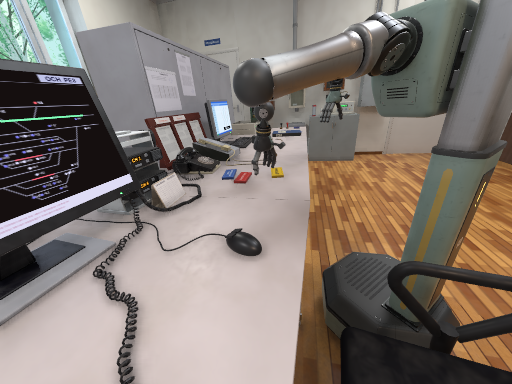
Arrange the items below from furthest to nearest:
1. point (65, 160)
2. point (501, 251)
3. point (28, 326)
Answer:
point (501, 251) > point (65, 160) > point (28, 326)

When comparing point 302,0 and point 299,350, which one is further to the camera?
point 302,0

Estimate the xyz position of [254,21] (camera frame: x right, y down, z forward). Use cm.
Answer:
(-2.6, -297.5, 346.8)

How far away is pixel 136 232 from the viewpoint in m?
0.594

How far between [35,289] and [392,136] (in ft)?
15.353

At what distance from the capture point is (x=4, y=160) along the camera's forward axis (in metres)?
0.387

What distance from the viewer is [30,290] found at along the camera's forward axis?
1.374 ft

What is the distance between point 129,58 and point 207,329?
4.720ft

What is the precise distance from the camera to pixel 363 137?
3.858 metres

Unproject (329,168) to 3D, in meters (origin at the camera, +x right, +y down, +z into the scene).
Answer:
(1.236, -0.395, 3.341)

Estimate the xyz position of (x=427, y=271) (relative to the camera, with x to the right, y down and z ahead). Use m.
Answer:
(0.409, 0.190, 0.474)

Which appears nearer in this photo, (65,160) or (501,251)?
(65,160)

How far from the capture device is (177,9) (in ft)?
11.925

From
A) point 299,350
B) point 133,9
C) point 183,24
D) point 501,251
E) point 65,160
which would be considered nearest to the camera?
point 65,160

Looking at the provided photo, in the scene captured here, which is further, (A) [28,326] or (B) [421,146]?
(B) [421,146]

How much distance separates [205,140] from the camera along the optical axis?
1315mm

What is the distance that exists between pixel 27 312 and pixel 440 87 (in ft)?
3.545

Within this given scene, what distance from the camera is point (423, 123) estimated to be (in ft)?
11.686

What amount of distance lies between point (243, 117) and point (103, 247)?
158.16 inches

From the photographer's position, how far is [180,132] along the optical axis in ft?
4.469

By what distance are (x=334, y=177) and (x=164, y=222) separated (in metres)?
2.744

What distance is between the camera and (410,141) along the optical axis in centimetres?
372.0

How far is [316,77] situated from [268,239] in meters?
0.414
